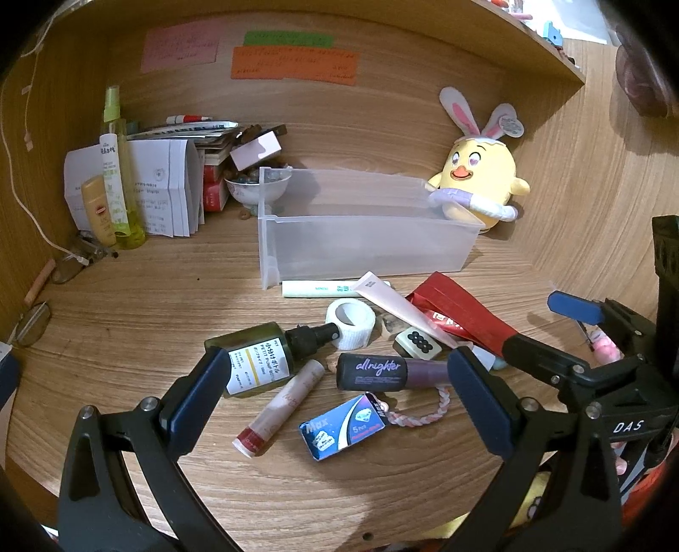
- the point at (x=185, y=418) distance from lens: 62 mm
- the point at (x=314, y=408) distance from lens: 160 mm
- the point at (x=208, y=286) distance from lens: 239 mm
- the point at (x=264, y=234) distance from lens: 211 mm
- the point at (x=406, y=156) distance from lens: 458 mm
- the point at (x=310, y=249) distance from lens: 236 mm
